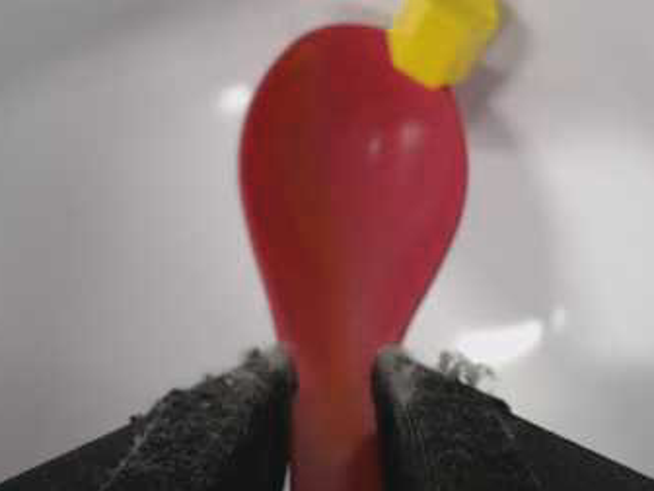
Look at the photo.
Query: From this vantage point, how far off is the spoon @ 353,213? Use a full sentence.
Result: Along the camera's viewing axis, the spoon @ 353,213 is 19 cm out.
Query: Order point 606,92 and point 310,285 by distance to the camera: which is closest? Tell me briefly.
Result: Depth-wise, of point 606,92 and point 310,285, the nearer is point 310,285.
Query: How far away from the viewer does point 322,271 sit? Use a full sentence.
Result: Seen from the camera, point 322,271 lies at a depth of 18 cm.
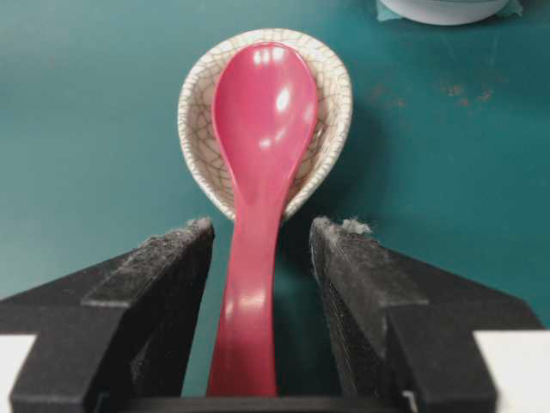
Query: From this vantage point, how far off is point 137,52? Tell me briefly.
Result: Along the camera's viewing axis, point 137,52 is 27 cm out.
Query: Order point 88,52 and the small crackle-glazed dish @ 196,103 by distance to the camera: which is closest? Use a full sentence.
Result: Depth-wise, of point 88,52 and the small crackle-glazed dish @ 196,103, the nearer is the small crackle-glazed dish @ 196,103.
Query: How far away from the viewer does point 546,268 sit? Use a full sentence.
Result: Seen from the camera, point 546,268 lies at a depth of 19 cm.
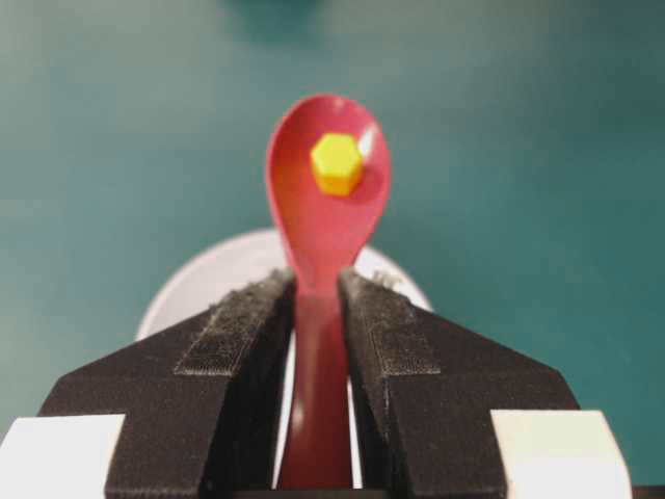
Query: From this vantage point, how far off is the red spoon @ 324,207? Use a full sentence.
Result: Along the camera's viewing axis, the red spoon @ 324,207 is 19 cm out.
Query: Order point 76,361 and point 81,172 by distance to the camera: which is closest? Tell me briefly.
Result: Depth-wise, of point 76,361 and point 81,172, the nearer is point 76,361.
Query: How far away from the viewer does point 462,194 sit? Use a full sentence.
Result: Seen from the camera, point 462,194 lies at a depth of 47 cm.
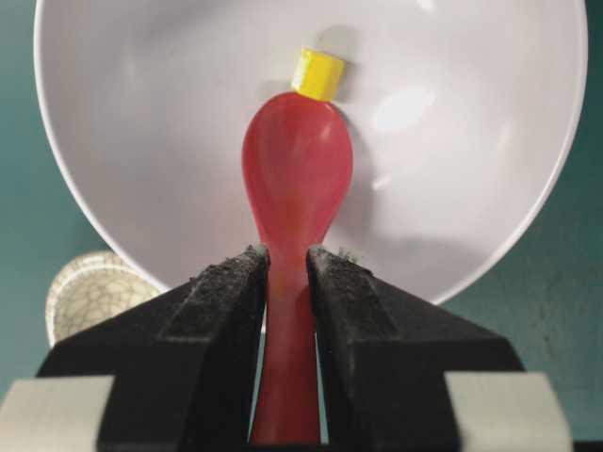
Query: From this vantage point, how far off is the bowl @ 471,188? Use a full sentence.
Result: Along the camera's viewing axis, the bowl @ 471,188 is 19 cm out.
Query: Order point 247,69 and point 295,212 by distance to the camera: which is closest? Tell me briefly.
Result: Depth-wise, of point 247,69 and point 295,212, the nearer is point 295,212.
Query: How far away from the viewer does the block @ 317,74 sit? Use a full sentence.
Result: Seen from the camera, the block @ 317,74 lies at a depth of 20 cm.
